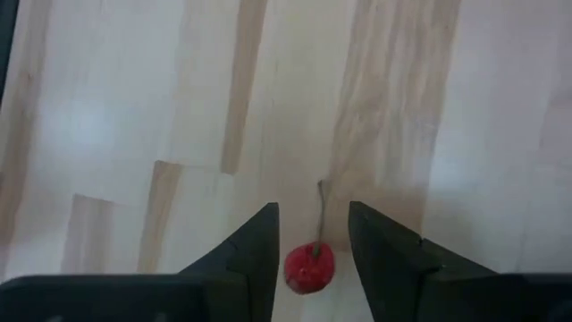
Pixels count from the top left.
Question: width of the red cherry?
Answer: 2.1 cm

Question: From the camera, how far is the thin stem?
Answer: 13.4 cm

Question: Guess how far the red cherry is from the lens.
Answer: 11.6 cm

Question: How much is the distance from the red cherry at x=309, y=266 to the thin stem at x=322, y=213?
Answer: 2.7 cm

